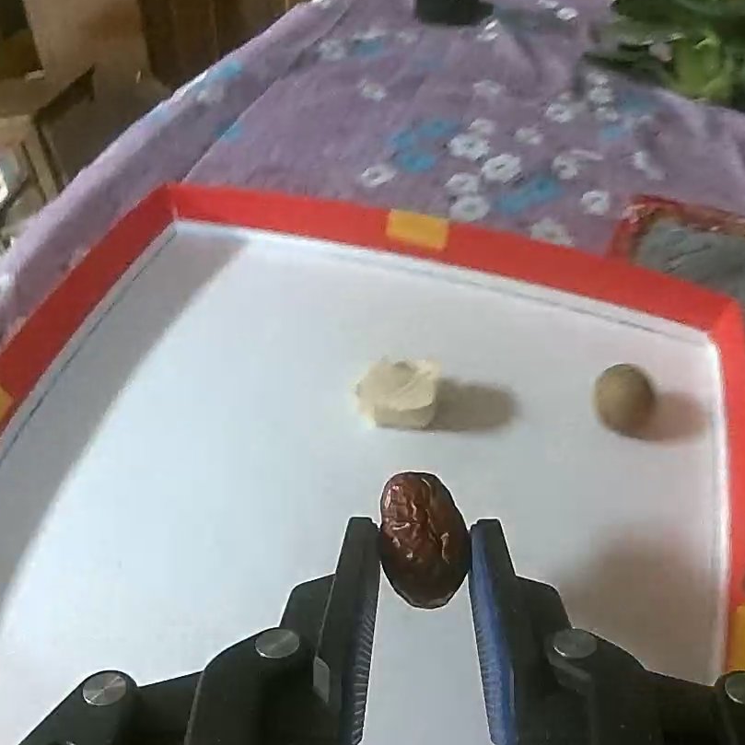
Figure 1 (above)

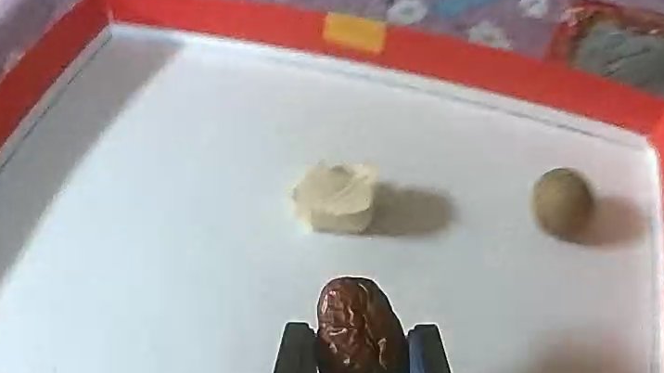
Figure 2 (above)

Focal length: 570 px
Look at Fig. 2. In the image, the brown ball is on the right.
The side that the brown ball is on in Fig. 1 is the right.
